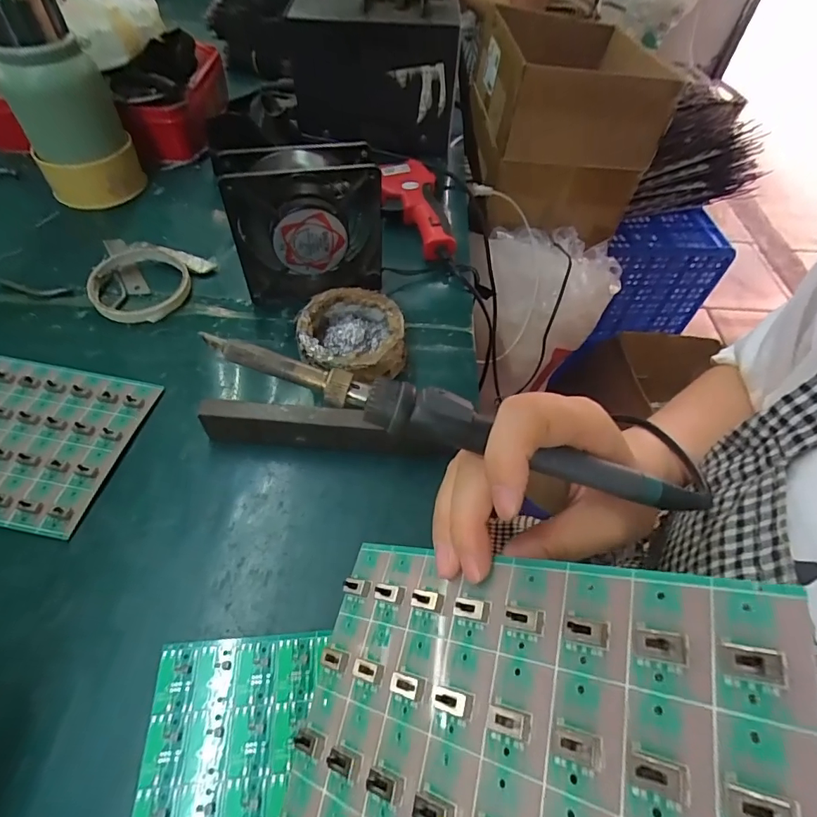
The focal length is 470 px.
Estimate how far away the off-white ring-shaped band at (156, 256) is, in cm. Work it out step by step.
Opposite edges: (92, 269), (216, 269)
Real size ≈ 11.3 cm
Apparent size = 216 - 92 = 124 px
Distance from the camera = focal length * real size / apparent size = 470 * 11.3 / 124 = 42.8 cm
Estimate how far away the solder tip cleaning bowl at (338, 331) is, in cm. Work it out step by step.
Opposite edges: (295, 334), (404, 334)
Real size ≈ 8.8 cm
Apparent size = 404 - 295 = 109 px
Distance from the camera = focal length * real size / apparent size = 470 * 8.8 / 109 = 37.9 cm
